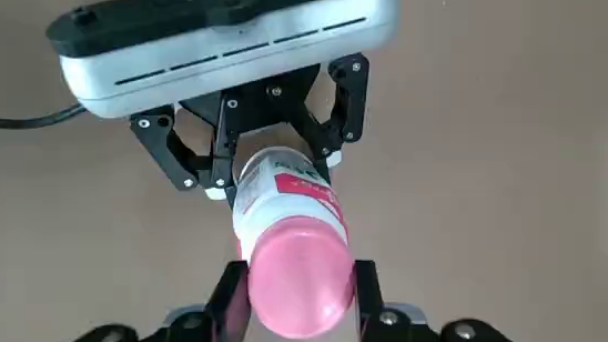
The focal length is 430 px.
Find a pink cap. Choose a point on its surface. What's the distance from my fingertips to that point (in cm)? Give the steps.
Where the fingertips would meet: pixel (304, 278), depth ≈ 15.6 cm
Pink cap: pixel (295, 274), depth ≈ 14.4 cm
Forward = object depth - fingertip depth = 14.4 - 15.6 = -1.2 cm
Right of the fingertips ≈ -0.2 cm
Down from the fingertips ≈ -0.5 cm
Distance = √(forward² + right² + down²) = √((-1.2)² + (-0.2)² + (-0.5)²) = 1.3 cm
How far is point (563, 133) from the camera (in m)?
0.39
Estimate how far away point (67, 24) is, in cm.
10.7
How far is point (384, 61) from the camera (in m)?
0.36
